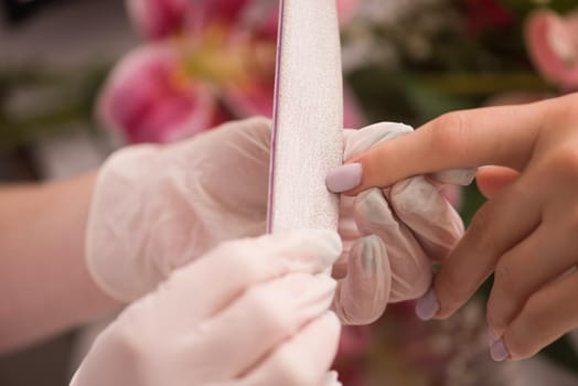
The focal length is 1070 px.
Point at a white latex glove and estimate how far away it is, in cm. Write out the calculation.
Position in the image: (235, 204)
Opposite edges: (93, 201), (460, 234)
Size in pixels = √((460 − 93)² + (234 − 201)²) = 368 px
Actual size ≈ 15.5 cm
Depth = focal length × actual size / size in pixels = 1070 × 15.5 / 368 = 45.1 cm
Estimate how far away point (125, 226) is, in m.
0.476
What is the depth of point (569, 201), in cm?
36.3
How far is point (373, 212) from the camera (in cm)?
37.8
